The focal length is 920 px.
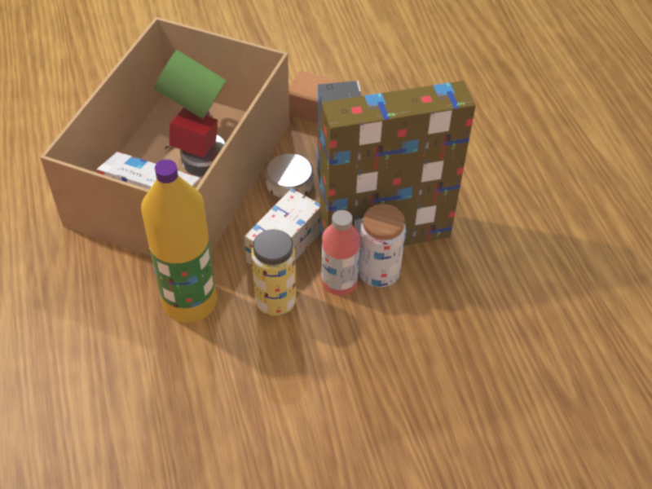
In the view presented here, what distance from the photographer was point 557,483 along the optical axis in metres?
1.293

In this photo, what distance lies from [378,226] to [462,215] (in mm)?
253

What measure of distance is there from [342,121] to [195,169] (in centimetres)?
41.2

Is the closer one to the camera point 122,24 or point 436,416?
point 436,416

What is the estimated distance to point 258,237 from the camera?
137.2cm

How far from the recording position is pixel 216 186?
4.818ft

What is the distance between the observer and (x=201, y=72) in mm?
1559

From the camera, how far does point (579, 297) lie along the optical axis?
1495mm

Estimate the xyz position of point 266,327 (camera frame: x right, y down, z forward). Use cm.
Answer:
(-9.3, 13.1, 145.0)

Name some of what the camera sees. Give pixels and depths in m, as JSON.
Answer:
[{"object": "block", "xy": [193, 133], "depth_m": 1.585}, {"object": "can", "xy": [289, 174], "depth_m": 1.606}]

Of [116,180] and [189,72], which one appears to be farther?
[189,72]

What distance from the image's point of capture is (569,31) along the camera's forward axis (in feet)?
6.294

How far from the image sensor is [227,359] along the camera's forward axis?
4.631ft

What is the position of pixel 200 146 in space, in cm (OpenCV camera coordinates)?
(-21.8, -17.1, 159.8)

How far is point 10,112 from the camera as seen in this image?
5.723ft

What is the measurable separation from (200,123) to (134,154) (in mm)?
156

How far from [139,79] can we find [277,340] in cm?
56.8
